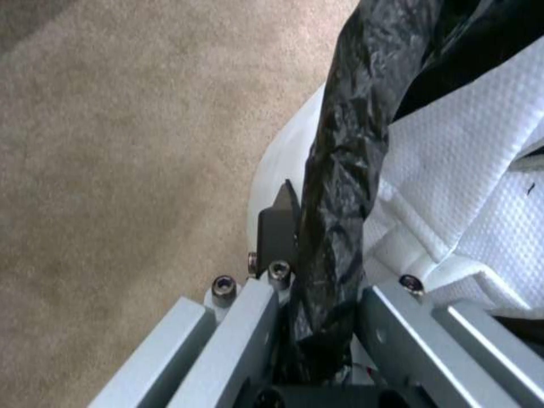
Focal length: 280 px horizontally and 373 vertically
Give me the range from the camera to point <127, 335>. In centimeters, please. The camera is 38.1 cm from point <127, 335>.
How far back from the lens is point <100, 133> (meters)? About 0.449 m.
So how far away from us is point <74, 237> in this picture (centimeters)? Looks like 39.3 cm.
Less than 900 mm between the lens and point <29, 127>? Yes
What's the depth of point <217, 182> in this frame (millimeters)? 497 mm.
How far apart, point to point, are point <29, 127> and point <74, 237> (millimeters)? About 149 mm apart.
